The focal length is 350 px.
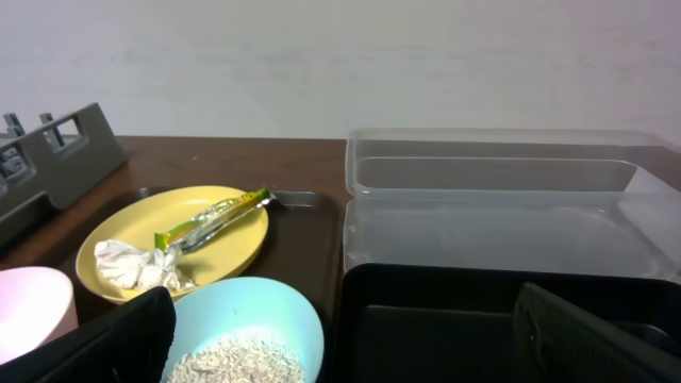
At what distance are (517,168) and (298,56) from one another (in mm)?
367

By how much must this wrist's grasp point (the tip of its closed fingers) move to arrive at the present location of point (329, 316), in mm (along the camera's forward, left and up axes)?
(196, 6, -72)

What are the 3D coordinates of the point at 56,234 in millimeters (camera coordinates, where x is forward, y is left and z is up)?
(398, 326, -52)

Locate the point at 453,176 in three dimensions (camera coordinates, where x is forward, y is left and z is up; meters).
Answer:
(0.383, -0.129, 0.015)

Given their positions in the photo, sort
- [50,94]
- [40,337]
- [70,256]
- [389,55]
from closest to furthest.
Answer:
[40,337]
[70,256]
[389,55]
[50,94]

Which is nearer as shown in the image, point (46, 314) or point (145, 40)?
point (46, 314)

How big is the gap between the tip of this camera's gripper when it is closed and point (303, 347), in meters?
0.172

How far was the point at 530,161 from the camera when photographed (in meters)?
0.371

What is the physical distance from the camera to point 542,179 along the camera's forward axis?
0.381 m

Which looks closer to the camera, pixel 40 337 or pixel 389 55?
pixel 40 337

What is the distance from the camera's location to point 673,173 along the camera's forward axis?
12.74 inches

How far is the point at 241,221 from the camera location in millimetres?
394

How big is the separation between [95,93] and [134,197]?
0.999 feet

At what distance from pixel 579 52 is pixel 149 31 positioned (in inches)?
26.34

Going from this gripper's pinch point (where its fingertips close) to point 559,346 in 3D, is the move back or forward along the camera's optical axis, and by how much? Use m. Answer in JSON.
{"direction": "back", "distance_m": 0.017}

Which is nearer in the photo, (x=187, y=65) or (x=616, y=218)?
(x=616, y=218)

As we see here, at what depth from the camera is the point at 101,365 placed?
2.71 inches

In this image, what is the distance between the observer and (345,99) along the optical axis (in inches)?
22.90

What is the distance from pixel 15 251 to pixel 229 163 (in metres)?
0.273

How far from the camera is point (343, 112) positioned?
0.594m

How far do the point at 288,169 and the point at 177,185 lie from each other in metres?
0.161

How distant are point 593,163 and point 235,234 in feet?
1.300

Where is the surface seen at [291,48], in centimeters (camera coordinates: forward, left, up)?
(54.8, 7.3, 22.5)

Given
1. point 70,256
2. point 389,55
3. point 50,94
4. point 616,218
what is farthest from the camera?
point 50,94

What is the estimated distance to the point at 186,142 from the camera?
2.035ft

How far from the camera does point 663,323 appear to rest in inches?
10.65

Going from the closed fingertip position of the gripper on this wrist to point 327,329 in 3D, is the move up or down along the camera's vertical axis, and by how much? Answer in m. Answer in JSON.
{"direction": "down", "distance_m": 0.078}
